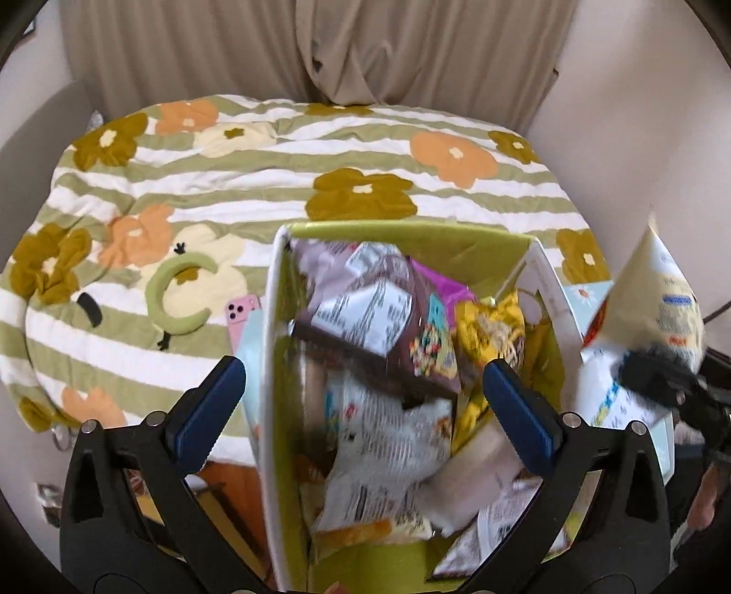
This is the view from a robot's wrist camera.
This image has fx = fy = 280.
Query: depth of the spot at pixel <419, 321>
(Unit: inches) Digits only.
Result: 5.8
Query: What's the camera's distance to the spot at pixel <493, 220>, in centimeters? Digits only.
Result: 69.7
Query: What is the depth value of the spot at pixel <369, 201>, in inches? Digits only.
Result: 24.9
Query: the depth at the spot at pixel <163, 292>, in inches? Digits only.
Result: 19.0
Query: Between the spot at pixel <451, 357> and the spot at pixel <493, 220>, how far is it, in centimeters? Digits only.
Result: 64.4
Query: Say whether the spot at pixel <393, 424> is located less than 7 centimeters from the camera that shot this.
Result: no
